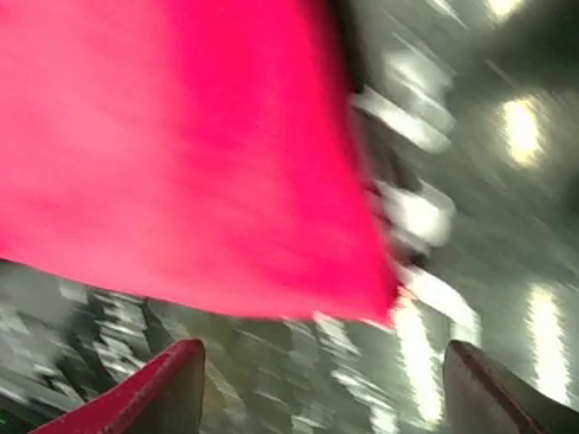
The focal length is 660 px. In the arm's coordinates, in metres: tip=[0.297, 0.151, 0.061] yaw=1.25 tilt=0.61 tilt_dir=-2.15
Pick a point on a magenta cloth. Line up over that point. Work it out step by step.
Magenta cloth: pixel (90, 39)
Spot straight below the gripper: (420, 243)
Gap right in the picture ~ -0.091 m
Gap up in the picture ~ 0.045 m
Picture right, in the arm's axes = (cos(yaw), sin(yaw)) = (cos(1.25), sin(1.25)) = (0.315, 0.949)
Picture up, in the arm's axes = (-sin(yaw), cos(yaw)) = (-0.949, 0.315)
Move = gap right * picture right + gap up * picture up = -0.091 * (0.315, 0.949) + 0.045 * (-0.949, 0.315) = (-0.071, -0.072) m
Goal = tip + move = (0.297, 0.151) + (-0.071, -0.072) = (0.226, 0.079) m
Length of the move = sqrt((-0.071)**2 + (-0.072)**2) = 0.101 m
Lined up to begin with (within 0.02 m)? 0.101 >= 0.02, so no
